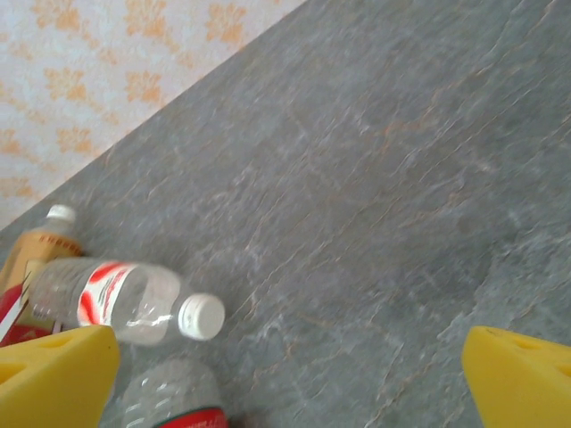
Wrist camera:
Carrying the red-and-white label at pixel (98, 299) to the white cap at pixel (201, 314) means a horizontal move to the right in the frame.
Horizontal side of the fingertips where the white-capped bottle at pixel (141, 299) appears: left
